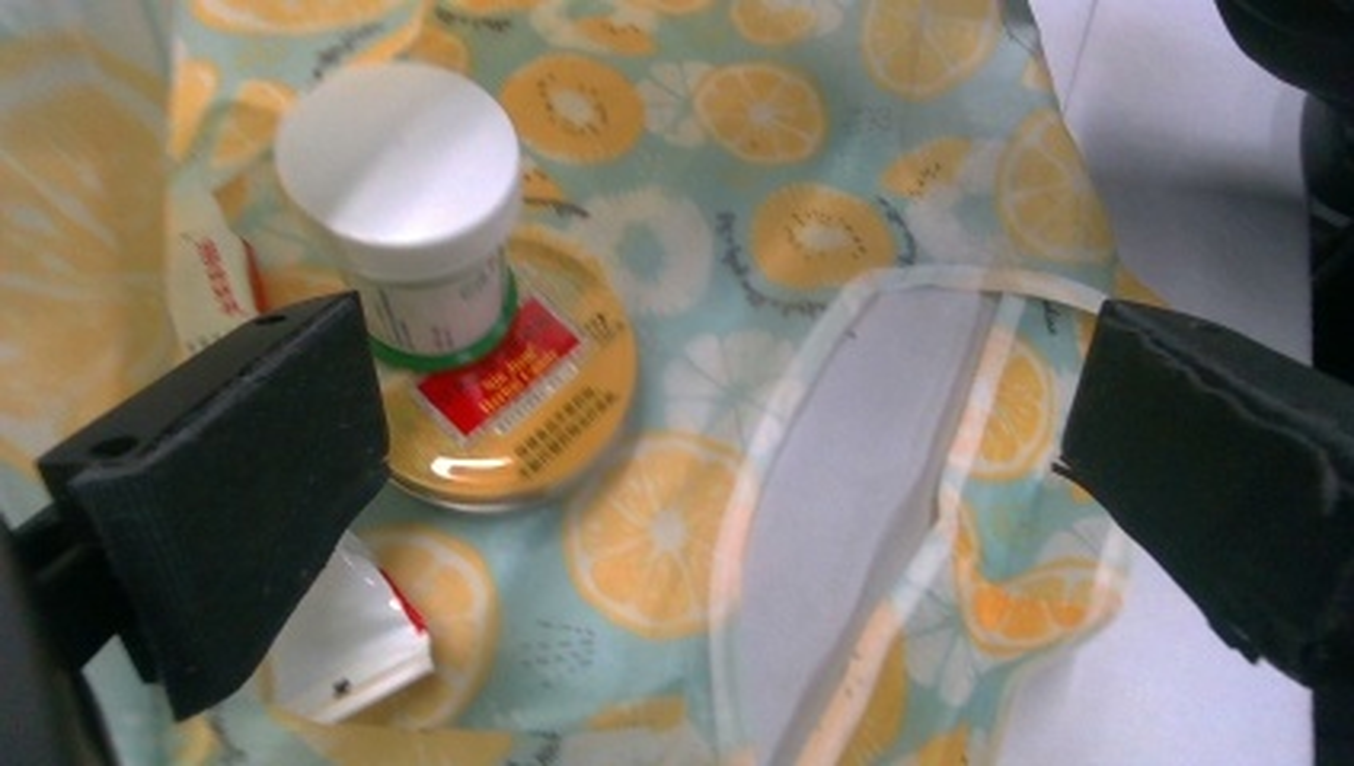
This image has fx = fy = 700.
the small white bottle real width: 3.6 centimetres.
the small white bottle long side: 6.0 centimetres.
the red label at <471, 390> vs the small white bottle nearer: The small white bottle.
